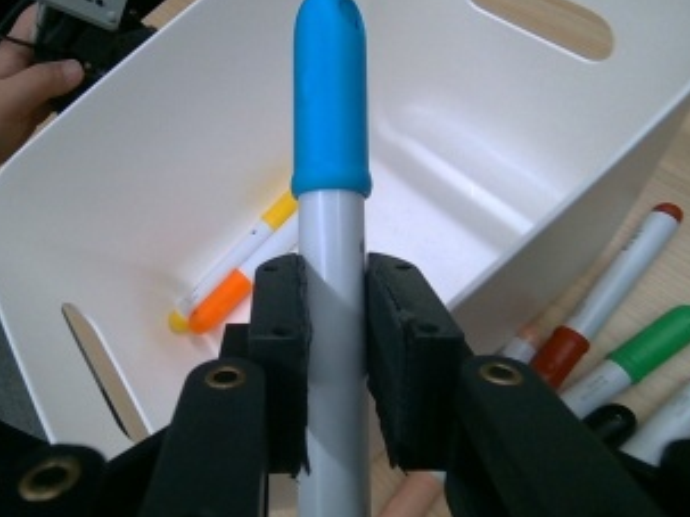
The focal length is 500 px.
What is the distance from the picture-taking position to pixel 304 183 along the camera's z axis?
95mm

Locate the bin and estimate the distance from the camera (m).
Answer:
(151, 146), 0.248 m

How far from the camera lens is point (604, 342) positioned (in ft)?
0.863

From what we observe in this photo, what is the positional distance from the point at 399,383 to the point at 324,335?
21 millimetres

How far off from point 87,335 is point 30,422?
3.235 ft

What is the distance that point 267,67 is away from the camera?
0.873 ft

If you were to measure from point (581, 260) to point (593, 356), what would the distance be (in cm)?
5.3

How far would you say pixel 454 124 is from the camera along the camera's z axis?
1.044ft

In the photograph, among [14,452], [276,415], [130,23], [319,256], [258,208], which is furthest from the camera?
[14,452]

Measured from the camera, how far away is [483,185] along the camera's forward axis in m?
0.307

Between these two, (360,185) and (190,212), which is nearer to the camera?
(360,185)

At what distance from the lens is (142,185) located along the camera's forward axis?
10.13 inches

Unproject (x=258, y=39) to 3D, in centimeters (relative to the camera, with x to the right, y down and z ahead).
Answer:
(-4.5, -11.3, 25.2)

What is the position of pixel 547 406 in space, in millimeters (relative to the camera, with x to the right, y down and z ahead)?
(25, 19, 65)

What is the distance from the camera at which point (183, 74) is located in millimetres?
237

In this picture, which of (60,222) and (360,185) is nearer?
(360,185)

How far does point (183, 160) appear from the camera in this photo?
26.6 cm

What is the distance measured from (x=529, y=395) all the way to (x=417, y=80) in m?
0.277
